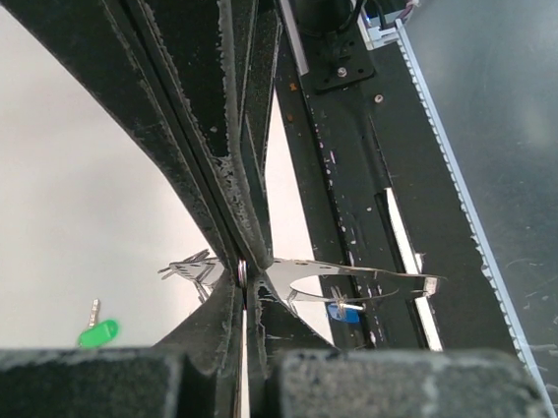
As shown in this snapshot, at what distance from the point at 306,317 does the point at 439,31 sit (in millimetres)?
357

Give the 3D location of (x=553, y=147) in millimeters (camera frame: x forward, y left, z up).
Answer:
(432, -268, 60)

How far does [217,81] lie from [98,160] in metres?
0.498

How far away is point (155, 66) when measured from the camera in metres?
0.083

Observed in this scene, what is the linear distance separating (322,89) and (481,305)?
282 millimetres

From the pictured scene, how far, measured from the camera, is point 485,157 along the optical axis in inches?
17.36

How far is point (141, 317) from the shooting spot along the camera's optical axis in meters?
0.449

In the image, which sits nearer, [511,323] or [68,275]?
[511,323]

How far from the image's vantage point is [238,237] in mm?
113

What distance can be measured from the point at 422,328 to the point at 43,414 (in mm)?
408

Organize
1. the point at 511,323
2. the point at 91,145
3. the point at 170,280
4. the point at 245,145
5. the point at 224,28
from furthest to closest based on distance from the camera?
the point at 91,145 > the point at 170,280 > the point at 511,323 > the point at 245,145 > the point at 224,28

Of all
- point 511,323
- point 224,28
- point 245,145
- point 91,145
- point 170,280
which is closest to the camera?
point 224,28

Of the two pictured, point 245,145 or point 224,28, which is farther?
point 245,145

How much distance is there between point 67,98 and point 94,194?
16.4 centimetres

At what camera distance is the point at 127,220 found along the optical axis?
49.4 centimetres

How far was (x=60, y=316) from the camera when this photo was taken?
466 millimetres

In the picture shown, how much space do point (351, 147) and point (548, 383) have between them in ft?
0.923

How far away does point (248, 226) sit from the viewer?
0.366 ft

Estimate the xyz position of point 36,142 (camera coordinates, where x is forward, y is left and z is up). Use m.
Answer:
(0.561, 0.333, 0.092)

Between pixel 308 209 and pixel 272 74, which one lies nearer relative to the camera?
pixel 272 74

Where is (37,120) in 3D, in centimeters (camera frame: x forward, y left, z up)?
(57.4, 33.9, 12.5)

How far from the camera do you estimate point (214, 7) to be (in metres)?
0.077

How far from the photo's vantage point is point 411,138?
46.2 centimetres
